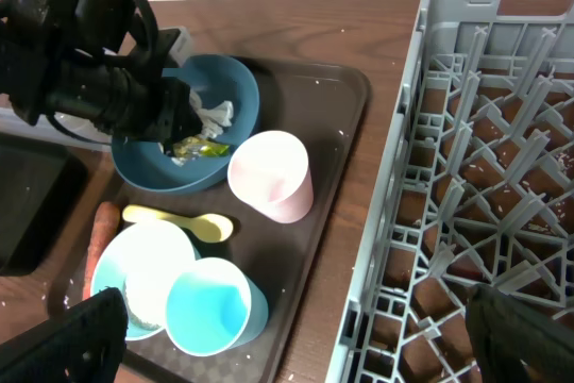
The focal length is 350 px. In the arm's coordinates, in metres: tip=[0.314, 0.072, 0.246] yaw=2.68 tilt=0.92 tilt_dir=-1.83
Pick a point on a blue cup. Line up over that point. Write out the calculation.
Blue cup: at (218, 306)
Where the gripper would land: (351, 344)
Gap right in the image ~ -0.139 m
Gap up in the image ~ 0.038 m
Image right, in the arm's axes = (cos(yaw), sin(yaw)) = (cos(2.68), sin(2.68)) = (-0.895, 0.445)
Image up, in the arm's axes = (-sin(yaw), cos(yaw)) = (-0.445, -0.895)
Move = gap right * image right + gap up * image up = -0.139 * (-0.895, 0.445) + 0.038 * (-0.445, -0.895) = (0.107, -0.096) m
Goal = tip + move = (0.314, 0.072) + (0.107, -0.096) = (0.421, -0.024) m
Length of the move = sqrt(0.107**2 + (-0.096)**2) = 0.144 m
Already lined up (within 0.02 m)? 0.144 >= 0.02, so no
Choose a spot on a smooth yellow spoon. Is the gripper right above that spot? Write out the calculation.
Smooth yellow spoon: at (210, 227)
Where the gripper would land: (351, 344)
Gap right in the image ~ -0.156 m
Gap up in the image ~ 0.126 m
Image right, in the arm's axes = (cos(yaw), sin(yaw)) = (cos(2.68), sin(2.68)) = (-0.895, 0.445)
Image up, in the arm's axes = (-sin(yaw), cos(yaw)) = (-0.445, -0.895)
Move = gap right * image right + gap up * image up = -0.156 * (-0.895, 0.445) + 0.126 * (-0.445, -0.895) = (0.084, -0.182) m
Goal = tip + move = (0.314, 0.072) + (0.084, -0.182) = (0.398, -0.110) m
Length of the move = sqrt(0.084**2 + (-0.182)**2) = 0.200 m
Lined up (within 0.02 m)? 0.200 >= 0.02, so no
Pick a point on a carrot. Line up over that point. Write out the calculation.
Carrot: at (106, 219)
Where the gripper would land: (351, 344)
Gap right in the image ~ -0.290 m
Gap up in the image ~ 0.142 m
Image right, in the arm's axes = (cos(yaw), sin(yaw)) = (cos(2.68), sin(2.68)) = (-0.895, 0.445)
Image up, in the arm's axes = (-sin(yaw), cos(yaw)) = (-0.445, -0.895)
Move = gap right * image right + gap up * image up = -0.290 * (-0.895, 0.445) + 0.142 * (-0.445, -0.895) = (0.196, -0.256) m
Goal = tip + move = (0.314, 0.072) + (0.196, -0.256) = (0.510, -0.184) m
Length of the move = sqrt(0.196**2 + (-0.256)**2) = 0.322 m
Already lined up (within 0.02 m)? 0.322 >= 0.02, so no
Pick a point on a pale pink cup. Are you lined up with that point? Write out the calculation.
Pale pink cup: at (269, 173)
Where the gripper would land: (351, 344)
Gap right in the image ~ -0.077 m
Gap up in the image ~ 0.165 m
Image right, in the arm's axes = (cos(yaw), sin(yaw)) = (cos(2.68), sin(2.68)) = (-0.895, 0.445)
Image up, in the arm's axes = (-sin(yaw), cos(yaw)) = (-0.445, -0.895)
Move = gap right * image right + gap up * image up = -0.077 * (-0.895, 0.445) + 0.165 * (-0.445, -0.895) = (-0.005, -0.182) m
Goal = tip + move = (0.314, 0.072) + (-0.005, -0.182) = (0.309, -0.110) m
Length of the move = sqrt((-0.005)**2 + (-0.182)**2) = 0.182 m
Lined up (within 0.02 m)? 0.182 >= 0.02, so no
